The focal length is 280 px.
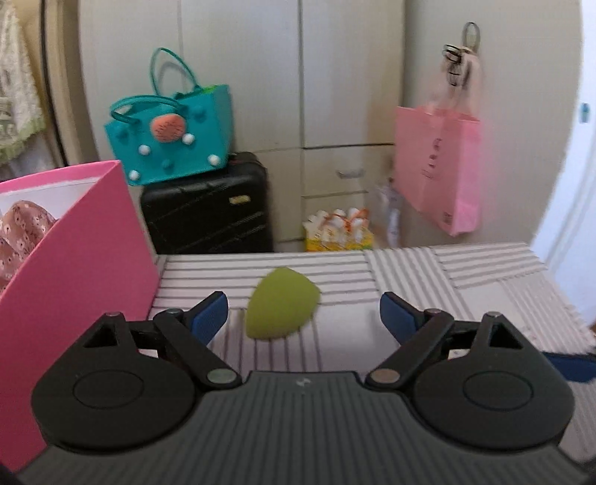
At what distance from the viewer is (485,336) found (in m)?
0.069

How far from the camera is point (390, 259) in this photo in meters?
0.247

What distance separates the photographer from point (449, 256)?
24.9 centimetres

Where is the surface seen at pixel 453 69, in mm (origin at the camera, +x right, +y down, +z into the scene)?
(355, -376, 501)

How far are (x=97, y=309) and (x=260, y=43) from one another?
0.809 meters

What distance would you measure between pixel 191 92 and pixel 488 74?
75.8cm

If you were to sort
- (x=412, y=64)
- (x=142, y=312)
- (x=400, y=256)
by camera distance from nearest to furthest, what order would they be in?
(x=142, y=312) < (x=400, y=256) < (x=412, y=64)

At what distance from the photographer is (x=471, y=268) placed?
0.233m

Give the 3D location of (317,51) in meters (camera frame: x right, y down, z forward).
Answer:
(0.049, -0.542, 0.720)

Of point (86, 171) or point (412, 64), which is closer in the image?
point (86, 171)

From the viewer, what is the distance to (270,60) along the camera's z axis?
714mm

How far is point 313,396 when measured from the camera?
54mm

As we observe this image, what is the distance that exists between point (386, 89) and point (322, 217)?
1.735 ft

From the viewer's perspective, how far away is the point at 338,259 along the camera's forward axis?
247 mm

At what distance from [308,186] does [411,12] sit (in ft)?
2.459

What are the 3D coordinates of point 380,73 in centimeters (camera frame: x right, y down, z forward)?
(26.0, -51.8, 79.0)

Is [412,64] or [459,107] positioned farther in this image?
[412,64]

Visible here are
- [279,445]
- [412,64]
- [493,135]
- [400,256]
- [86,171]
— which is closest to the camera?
[279,445]

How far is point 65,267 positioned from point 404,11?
108.7 centimetres

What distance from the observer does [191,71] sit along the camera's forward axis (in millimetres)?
678

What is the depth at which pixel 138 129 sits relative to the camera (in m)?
0.568

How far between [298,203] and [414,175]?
45.1cm
